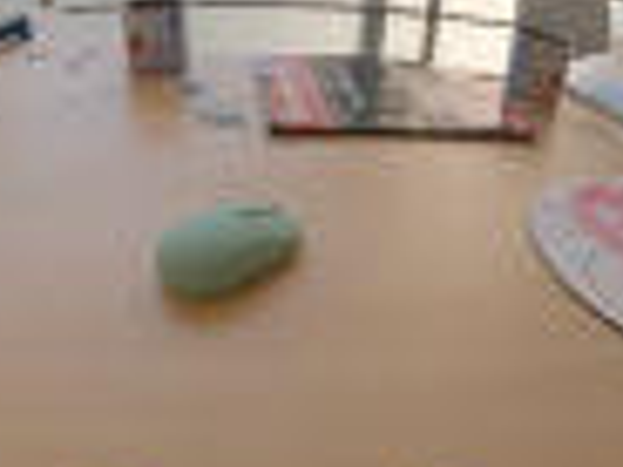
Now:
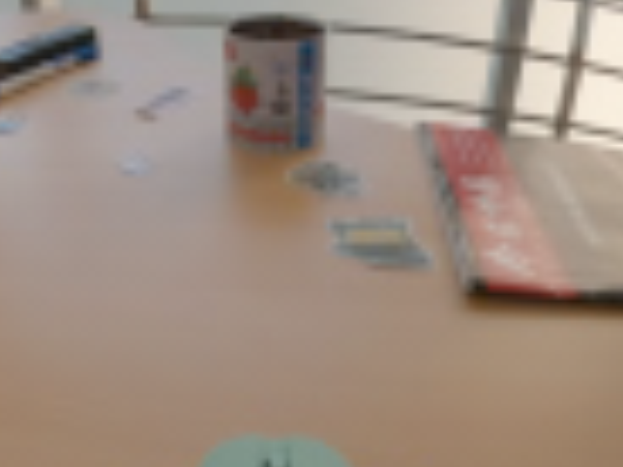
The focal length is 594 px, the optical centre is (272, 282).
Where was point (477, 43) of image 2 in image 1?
[344, 6]
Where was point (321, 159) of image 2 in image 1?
[187, 78]
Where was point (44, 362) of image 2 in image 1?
[35, 181]
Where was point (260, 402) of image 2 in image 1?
[152, 181]
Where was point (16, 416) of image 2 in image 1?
[24, 203]
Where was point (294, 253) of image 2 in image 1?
[169, 124]
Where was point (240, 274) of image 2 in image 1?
[139, 135]
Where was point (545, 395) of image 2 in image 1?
[308, 169]
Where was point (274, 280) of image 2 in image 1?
[158, 136]
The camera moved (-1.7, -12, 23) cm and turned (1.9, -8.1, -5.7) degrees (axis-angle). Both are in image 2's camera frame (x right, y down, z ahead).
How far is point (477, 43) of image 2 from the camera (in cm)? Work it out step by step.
In image 1: (344, 6)
Lens distortion: too large to triangulate
Depth by eye: about 159.3 cm
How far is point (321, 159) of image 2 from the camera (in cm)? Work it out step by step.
In image 1: (187, 78)
Lens distortion: too large to triangulate
Depth by eye: about 40.7 cm
